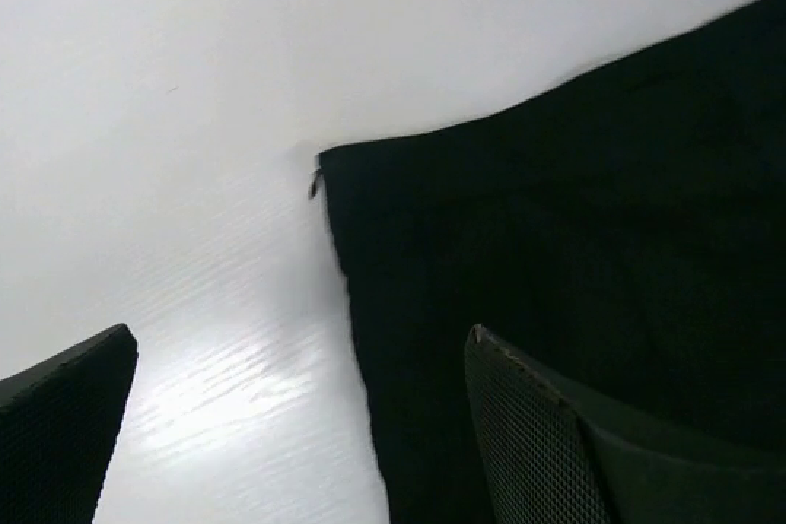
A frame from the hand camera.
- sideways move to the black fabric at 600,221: right: 0.142 metres
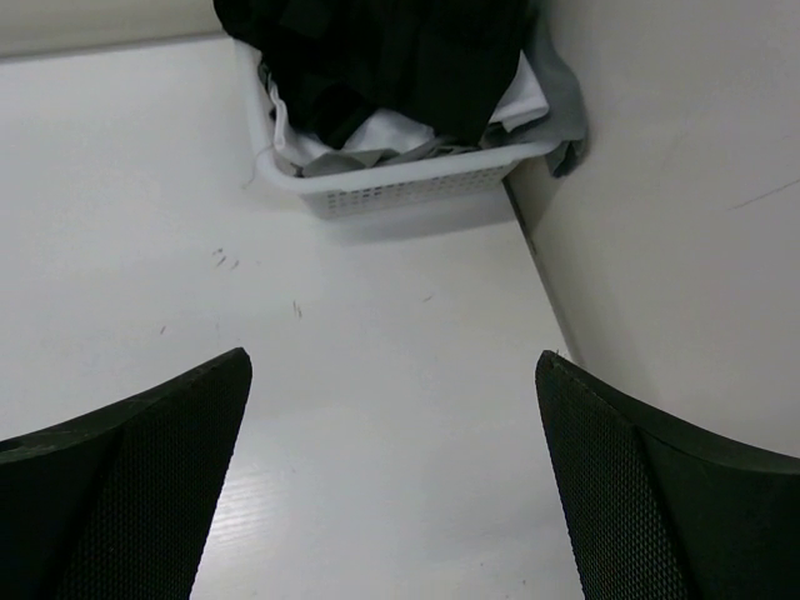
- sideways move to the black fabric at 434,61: right: 0.021 metres
